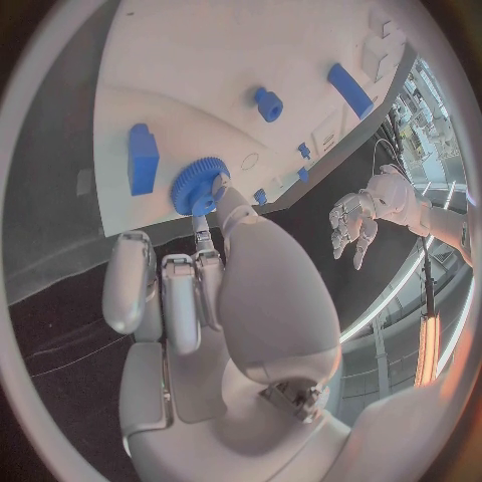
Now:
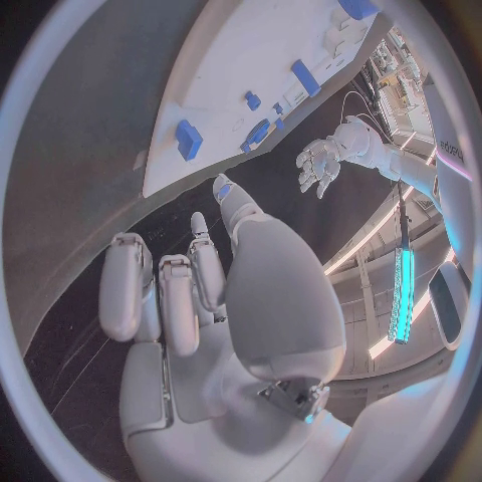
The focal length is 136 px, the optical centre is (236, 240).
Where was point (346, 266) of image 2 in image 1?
[361, 333]
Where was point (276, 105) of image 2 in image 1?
[302, 146]
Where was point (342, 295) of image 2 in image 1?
[354, 366]
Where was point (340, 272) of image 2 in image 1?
[354, 340]
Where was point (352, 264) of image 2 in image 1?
[368, 331]
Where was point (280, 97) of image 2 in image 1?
[308, 136]
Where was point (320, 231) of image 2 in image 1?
[337, 298]
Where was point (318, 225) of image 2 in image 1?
[335, 291]
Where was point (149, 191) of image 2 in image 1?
[111, 229]
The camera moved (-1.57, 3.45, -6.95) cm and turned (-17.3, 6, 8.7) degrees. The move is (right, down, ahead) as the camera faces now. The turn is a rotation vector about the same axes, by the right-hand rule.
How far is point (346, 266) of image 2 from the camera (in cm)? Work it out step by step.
In image 1: (361, 333)
Lens distortion: too large to triangulate
Depth by eye ≈ 257.6 cm
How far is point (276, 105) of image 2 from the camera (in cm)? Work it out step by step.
In image 1: (302, 146)
Lens distortion: too large to triangulate
Depth by eye ≈ 20.3 cm
